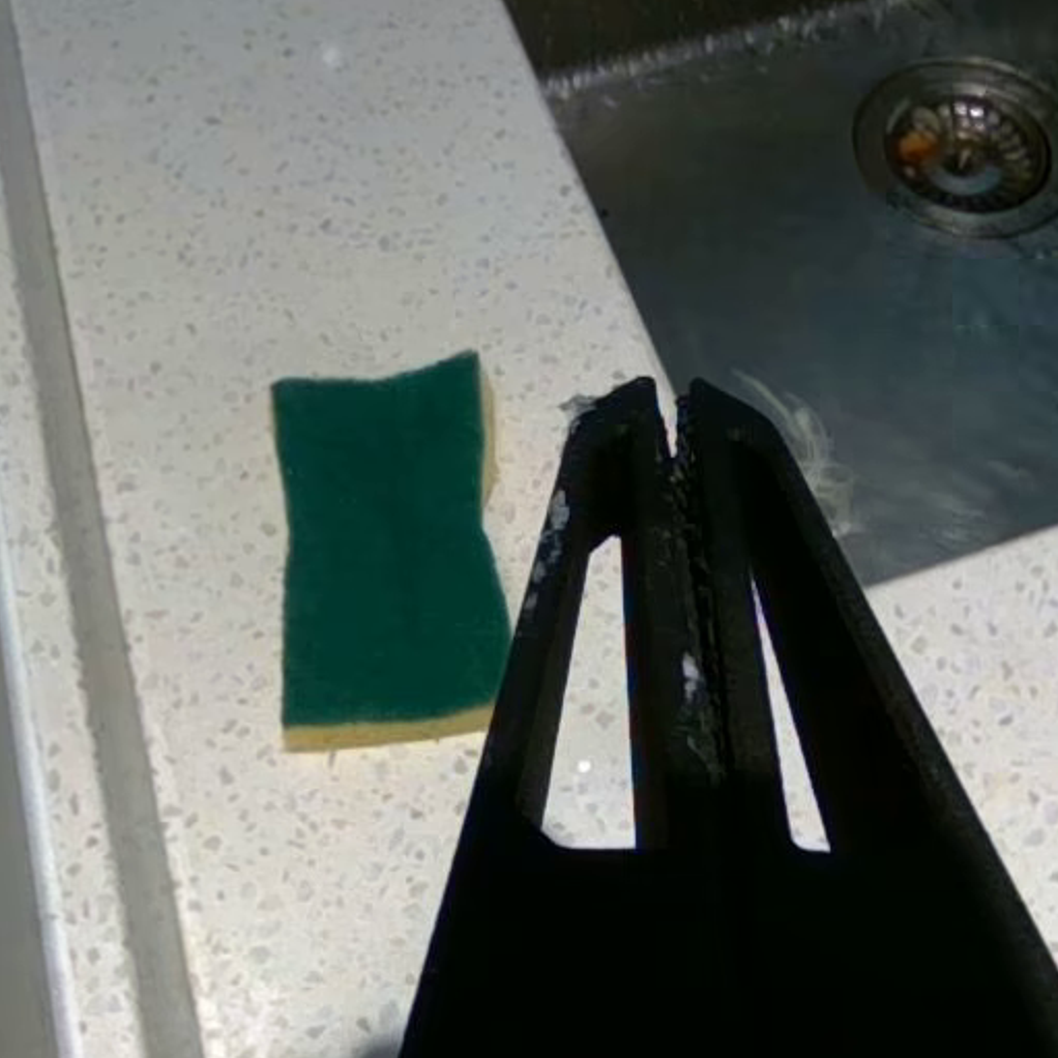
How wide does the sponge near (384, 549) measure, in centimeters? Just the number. 5
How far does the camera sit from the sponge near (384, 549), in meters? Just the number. 0.34
